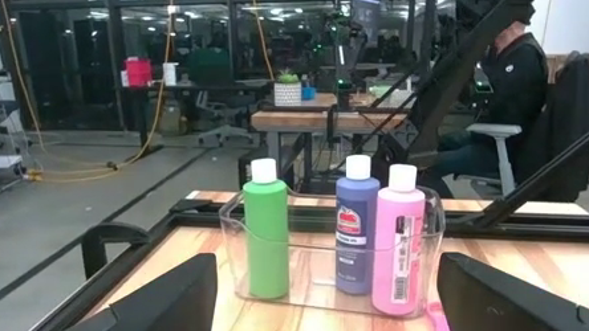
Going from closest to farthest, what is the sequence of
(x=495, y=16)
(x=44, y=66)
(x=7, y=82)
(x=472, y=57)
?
(x=495, y=16), (x=472, y=57), (x=7, y=82), (x=44, y=66)

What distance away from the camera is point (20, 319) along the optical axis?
1.81 meters

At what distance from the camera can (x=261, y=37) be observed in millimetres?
4488

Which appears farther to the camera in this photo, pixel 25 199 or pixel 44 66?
pixel 44 66

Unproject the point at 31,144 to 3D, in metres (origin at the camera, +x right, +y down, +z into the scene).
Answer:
(-2.840, -0.217, 4.640)

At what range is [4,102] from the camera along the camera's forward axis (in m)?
3.92

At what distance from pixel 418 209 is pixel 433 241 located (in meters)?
0.05

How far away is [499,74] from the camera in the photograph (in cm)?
179.7

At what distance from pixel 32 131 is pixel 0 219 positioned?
2.23 metres

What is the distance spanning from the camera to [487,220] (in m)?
0.67

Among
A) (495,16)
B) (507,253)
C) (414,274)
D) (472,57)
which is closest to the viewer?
(414,274)

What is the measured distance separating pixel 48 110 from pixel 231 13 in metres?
2.38

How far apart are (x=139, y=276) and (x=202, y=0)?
4.47 metres

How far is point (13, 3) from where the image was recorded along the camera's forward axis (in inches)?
186.17

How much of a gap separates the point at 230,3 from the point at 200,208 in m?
4.13

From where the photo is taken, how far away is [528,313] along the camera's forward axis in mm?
72

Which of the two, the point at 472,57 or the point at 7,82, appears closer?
the point at 472,57

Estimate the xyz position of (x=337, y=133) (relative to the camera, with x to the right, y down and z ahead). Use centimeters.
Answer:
(18.5, -13.6, 186.2)

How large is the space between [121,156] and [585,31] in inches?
179.44

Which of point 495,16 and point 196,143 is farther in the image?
point 196,143

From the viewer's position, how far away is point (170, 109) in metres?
4.96

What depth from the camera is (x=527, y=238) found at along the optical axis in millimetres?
656

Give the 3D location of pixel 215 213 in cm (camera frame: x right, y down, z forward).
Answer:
(-13.7, 8.5, 74.6)
